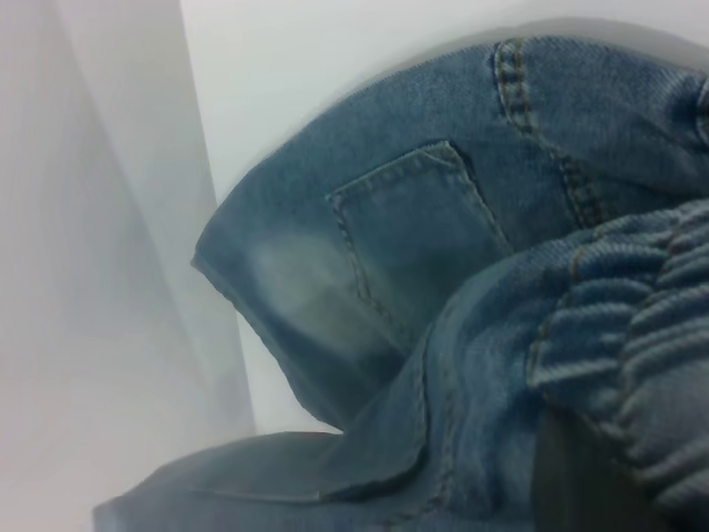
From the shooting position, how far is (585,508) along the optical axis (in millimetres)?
90

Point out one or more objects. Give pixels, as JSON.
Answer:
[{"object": "ruched waistband", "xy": [638, 333]}, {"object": "back pocket", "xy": [415, 221]}]

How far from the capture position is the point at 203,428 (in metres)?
0.84

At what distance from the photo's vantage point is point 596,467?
0.10m

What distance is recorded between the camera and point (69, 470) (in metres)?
0.64

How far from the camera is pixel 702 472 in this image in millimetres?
103

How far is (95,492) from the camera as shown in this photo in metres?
0.71

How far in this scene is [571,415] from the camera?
11.8 cm

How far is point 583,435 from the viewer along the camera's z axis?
4.33 inches
